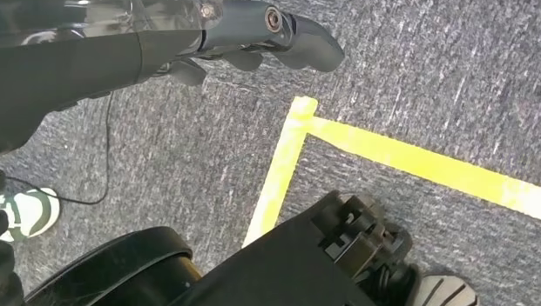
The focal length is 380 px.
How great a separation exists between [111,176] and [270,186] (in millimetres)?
143

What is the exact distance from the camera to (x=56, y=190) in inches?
13.31

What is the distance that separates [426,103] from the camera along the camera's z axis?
0.828 feet

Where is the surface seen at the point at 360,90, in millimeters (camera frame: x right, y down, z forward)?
(63, -44, 265)

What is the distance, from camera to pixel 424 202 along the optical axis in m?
0.254

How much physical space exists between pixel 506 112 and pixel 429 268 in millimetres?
111

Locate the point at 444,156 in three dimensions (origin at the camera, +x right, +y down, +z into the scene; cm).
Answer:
(11.4, 0.2, 24.9)

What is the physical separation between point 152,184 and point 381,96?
194mm

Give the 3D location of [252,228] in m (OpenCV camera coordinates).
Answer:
(-0.014, 0.058, 0.289)

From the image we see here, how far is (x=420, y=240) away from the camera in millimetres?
254

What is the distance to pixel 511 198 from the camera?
0.238 m

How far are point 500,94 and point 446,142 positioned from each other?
0.043 m

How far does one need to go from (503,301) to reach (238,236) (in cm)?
18.2

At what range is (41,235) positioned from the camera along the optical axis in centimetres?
34.5

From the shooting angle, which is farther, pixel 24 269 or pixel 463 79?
pixel 24 269

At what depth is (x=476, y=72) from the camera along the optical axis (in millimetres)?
242

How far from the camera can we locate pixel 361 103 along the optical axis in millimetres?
265

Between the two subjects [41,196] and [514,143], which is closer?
[514,143]

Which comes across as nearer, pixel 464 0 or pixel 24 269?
pixel 464 0

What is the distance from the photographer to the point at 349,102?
0.877 feet

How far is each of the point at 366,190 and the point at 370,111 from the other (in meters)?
0.055
